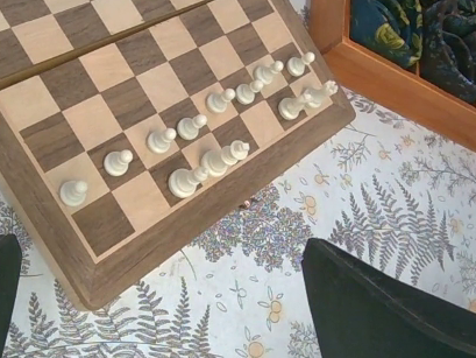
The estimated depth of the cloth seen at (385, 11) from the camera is 42.9 cm.
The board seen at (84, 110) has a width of 14.2 cm.
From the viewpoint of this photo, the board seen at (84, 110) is 32.5 cm away.
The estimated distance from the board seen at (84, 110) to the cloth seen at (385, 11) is 28.2 cm.
